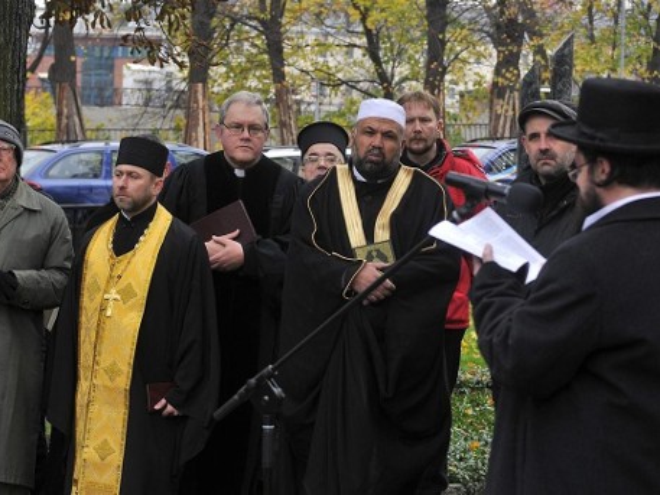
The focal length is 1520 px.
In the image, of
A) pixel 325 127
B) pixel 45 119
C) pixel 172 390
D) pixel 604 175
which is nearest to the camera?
pixel 604 175

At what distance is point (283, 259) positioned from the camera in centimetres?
796

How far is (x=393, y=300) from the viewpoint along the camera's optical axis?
23.7ft

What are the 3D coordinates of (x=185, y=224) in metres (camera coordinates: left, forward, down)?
(0.73, 7.67, -0.12)

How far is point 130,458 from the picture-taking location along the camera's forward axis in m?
7.24

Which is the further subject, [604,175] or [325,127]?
[325,127]

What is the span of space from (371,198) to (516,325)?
3069 mm

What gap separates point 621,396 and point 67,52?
3027 centimetres

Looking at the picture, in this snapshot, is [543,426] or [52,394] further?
[52,394]

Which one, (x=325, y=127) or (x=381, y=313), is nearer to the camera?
(x=381, y=313)

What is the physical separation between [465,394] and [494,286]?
664 cm

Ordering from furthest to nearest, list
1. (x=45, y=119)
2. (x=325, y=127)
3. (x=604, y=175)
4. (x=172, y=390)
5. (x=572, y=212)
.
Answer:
(x=45, y=119) > (x=325, y=127) > (x=172, y=390) > (x=572, y=212) > (x=604, y=175)

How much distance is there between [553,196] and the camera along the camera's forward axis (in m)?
6.19

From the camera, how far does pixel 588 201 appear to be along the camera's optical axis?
4.51 metres

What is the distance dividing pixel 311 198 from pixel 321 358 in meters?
0.82

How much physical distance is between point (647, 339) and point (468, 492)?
14.9 feet

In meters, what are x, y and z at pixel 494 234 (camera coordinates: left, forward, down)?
(-0.51, 4.72, -0.04)

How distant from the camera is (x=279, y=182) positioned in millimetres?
8368

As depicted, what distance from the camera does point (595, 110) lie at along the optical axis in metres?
4.55

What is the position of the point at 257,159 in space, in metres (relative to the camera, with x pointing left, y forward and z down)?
(0.40, 8.37, -0.49)

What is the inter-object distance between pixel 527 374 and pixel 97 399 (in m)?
3.34

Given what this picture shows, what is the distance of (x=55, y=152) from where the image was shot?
23648 millimetres

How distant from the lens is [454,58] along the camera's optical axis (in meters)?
32.9
